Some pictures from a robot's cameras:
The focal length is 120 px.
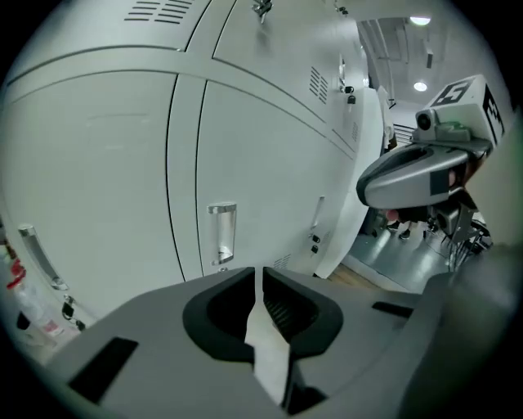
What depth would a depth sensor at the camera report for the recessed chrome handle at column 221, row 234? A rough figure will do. The recessed chrome handle at column 221, row 234 sits about 190 mm away.
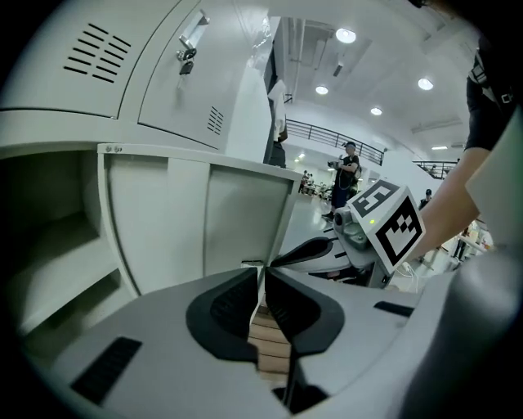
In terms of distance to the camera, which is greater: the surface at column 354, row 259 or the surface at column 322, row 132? The more distant is the surface at column 322, row 132.
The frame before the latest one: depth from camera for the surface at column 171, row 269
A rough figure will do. About 156 mm.
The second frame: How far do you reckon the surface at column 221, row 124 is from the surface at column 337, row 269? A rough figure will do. 458 mm or so.
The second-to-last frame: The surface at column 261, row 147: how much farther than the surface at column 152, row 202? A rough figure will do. Something like 60 mm.
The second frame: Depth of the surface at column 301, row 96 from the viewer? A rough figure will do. Approximately 5439 mm.
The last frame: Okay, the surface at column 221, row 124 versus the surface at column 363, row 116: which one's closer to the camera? The surface at column 221, row 124 is nearer.
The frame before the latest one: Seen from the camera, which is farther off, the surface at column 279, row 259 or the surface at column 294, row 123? The farther one is the surface at column 279, row 259.
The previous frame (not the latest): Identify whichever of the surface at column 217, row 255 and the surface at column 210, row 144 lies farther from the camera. The surface at column 217, row 255 is the more distant one.
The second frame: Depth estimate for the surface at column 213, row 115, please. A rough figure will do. I'd estimate 284 mm.
